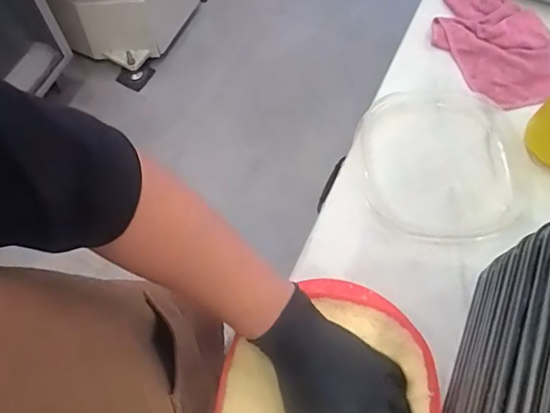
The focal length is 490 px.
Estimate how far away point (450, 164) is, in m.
0.66
